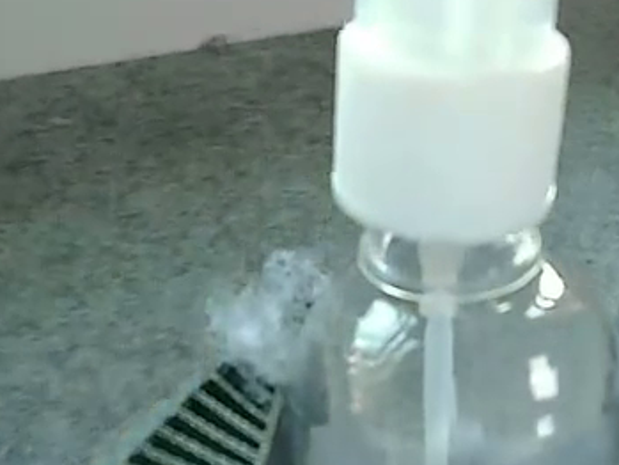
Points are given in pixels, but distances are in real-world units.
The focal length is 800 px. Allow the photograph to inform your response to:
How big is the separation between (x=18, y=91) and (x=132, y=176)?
0.085 meters

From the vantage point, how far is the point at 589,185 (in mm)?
388

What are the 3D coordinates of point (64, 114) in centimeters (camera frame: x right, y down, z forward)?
(-11.7, -5.7, 39.2)

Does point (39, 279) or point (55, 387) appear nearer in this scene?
point (55, 387)

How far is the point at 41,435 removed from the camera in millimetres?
273

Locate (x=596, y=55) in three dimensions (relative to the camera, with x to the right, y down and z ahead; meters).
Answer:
(0.177, -0.109, 0.479)

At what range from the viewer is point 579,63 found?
472 mm

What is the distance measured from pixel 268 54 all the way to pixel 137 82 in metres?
0.075

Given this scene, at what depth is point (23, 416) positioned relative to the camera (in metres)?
0.278

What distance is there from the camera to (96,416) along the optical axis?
0.280 metres

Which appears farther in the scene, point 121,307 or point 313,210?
point 313,210

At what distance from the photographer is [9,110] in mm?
391

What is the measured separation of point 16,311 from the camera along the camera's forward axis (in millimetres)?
308

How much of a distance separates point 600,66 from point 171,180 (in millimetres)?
271

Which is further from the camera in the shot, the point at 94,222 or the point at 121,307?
the point at 94,222

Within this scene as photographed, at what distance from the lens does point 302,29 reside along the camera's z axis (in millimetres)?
464

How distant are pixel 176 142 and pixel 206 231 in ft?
0.198
